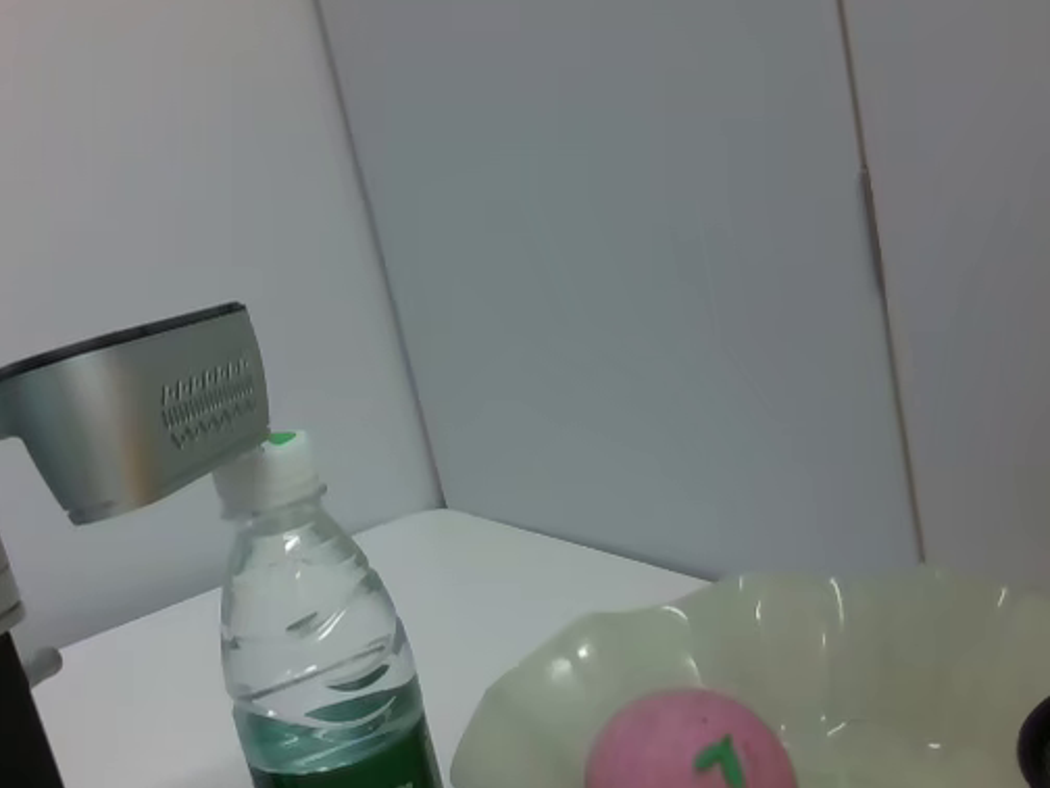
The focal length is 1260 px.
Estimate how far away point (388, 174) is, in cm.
82.6
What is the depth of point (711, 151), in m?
0.576
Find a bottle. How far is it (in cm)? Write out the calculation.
Location: (315, 653)
Edge pixels: (233, 715), (416, 672)
Size in the image = √((416 − 233)² + (715 − 672)²) = 188 px
Physical size ≈ 5.8 cm
Distance = focal length × physical size ÷ size in the image = 1260 × 5.8 ÷ 188 = 38.9 cm
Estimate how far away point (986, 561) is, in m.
0.511
